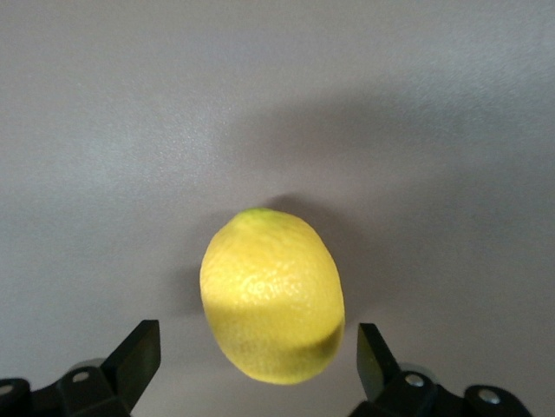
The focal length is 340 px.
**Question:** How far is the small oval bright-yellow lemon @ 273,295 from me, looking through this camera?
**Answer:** Roughly 12.3 centimeters

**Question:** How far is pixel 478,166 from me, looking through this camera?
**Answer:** Roughly 17.2 centimeters

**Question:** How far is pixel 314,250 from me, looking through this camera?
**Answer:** Roughly 13.3 centimeters

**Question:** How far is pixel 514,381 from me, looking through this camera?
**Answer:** Roughly 19.5 centimeters

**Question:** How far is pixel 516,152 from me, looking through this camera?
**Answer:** Roughly 17.1 centimeters

